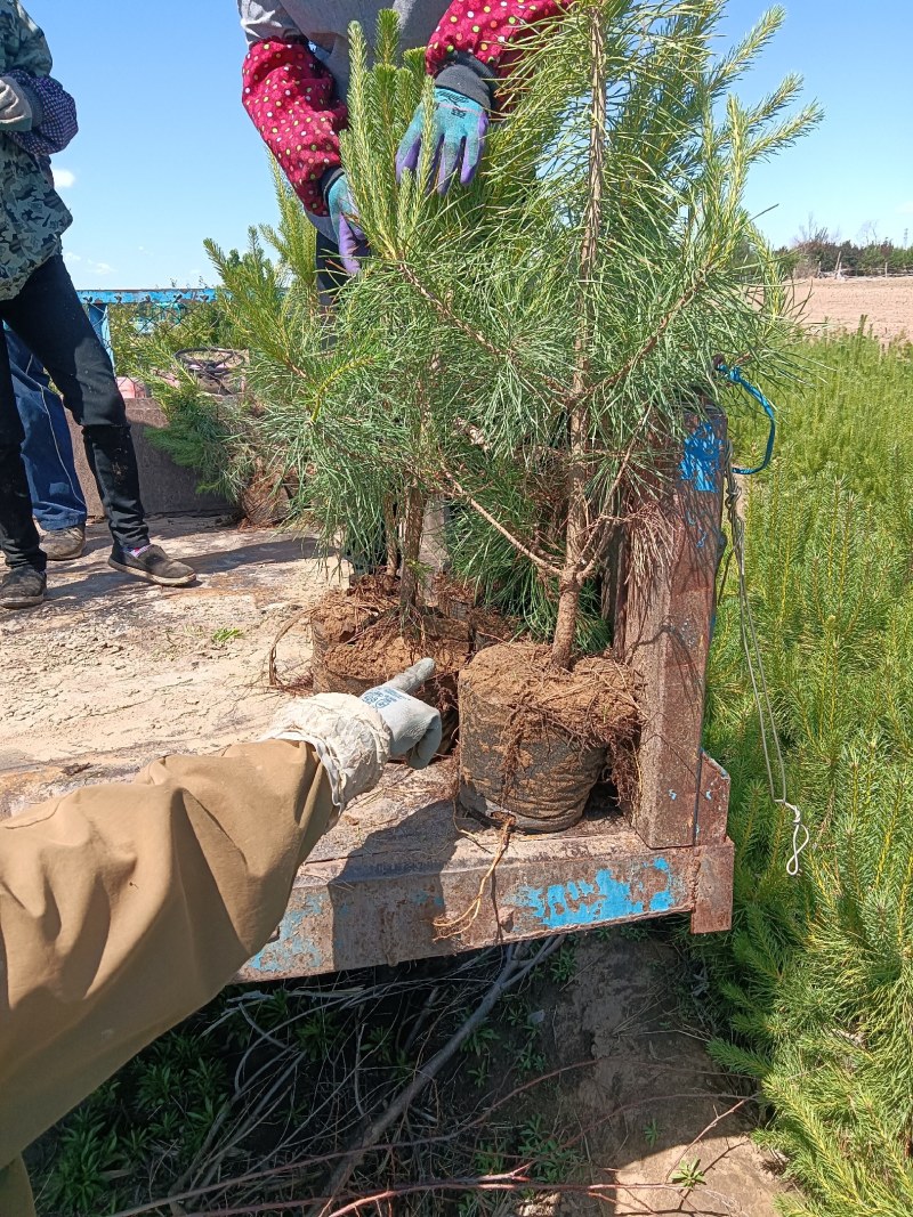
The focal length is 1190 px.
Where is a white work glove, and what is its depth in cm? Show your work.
Position in the image: (363, 731)
Edge pixels: (265, 739), (439, 715)
Apparent size = √((439 − 265)² + (739 − 715)²) = 176 px
Real size ≈ 19.5 cm
Depth = focal length × real size / apparent size = 1190 × 19.5 / 176 = 131.8 cm
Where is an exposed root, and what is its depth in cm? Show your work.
Position in the image: (476, 905)
Edge pixels: (441, 941), (515, 820)
Apparent size = √((515 − 441)² + (941 − 820)²) = 142 px
Real size ≈ 16.9 cm
Depth = focal length × real size / apparent size = 1190 × 16.9 / 142 = 141.6 cm
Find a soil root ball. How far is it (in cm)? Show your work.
Position in the image: (542, 732)
Edge pixels: (471, 811), (607, 657)
Apparent size = √((607 − 471)² + (811 − 657)²) = 205 px
Real size ≈ 25.1 cm
Depth = focal length × real size / apparent size = 1190 × 25.1 / 205 = 145.7 cm
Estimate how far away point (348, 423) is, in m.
1.49
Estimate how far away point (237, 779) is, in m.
1.15
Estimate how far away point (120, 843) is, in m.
1.05
